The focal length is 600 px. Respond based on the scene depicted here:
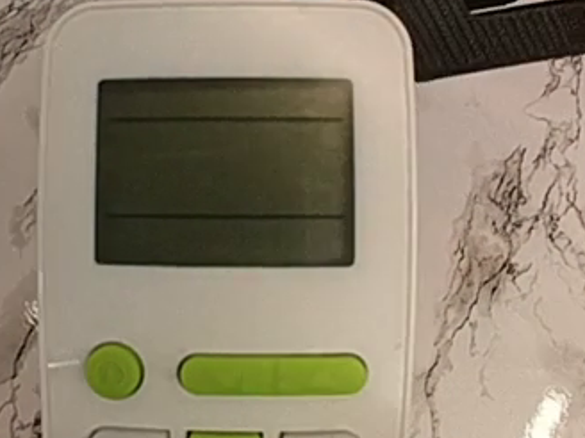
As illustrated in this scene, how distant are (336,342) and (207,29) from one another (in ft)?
0.156

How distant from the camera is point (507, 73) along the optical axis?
0.313m

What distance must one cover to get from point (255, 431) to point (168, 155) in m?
0.041

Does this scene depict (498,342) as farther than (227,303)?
Yes

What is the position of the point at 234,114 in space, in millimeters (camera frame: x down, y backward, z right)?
(-14, -81, -8)

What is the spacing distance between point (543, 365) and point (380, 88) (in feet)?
0.703

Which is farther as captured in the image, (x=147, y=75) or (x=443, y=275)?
(x=443, y=275)

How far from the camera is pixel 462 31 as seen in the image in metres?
0.096

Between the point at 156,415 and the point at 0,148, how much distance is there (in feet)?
0.735

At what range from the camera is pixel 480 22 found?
0.312 ft

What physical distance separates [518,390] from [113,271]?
0.718 feet

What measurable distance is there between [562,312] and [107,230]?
0.795ft

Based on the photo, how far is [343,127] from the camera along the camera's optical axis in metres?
0.082

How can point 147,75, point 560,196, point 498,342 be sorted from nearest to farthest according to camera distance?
point 147,75, point 498,342, point 560,196

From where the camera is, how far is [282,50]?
8.2cm

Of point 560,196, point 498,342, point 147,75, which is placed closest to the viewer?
point 147,75

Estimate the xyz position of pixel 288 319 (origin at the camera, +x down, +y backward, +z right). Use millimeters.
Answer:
(14, -82, -1)

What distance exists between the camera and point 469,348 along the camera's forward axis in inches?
9.91

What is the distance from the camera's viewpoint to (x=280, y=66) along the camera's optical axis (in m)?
0.082

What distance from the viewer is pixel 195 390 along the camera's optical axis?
8.1 centimetres

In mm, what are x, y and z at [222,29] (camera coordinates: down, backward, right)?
(-27, -81, -10)

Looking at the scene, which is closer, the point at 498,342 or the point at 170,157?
the point at 170,157

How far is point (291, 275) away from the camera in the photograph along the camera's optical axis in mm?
82
